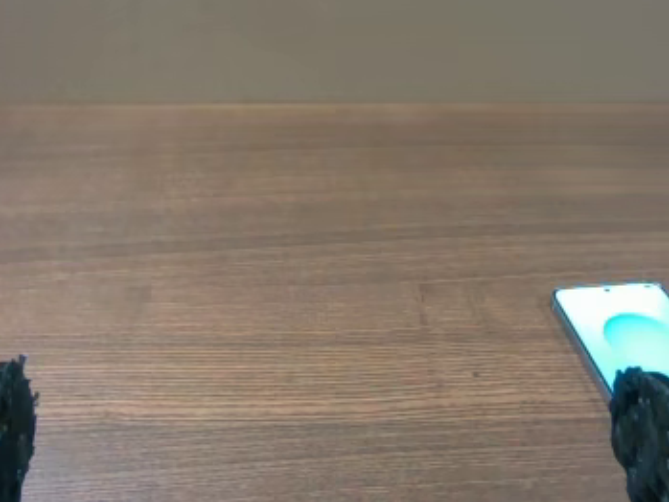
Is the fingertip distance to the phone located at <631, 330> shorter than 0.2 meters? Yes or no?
No

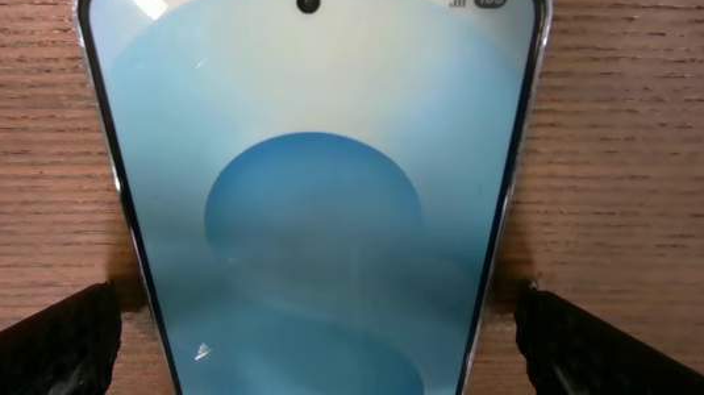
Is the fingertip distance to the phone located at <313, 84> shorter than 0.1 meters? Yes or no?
Yes

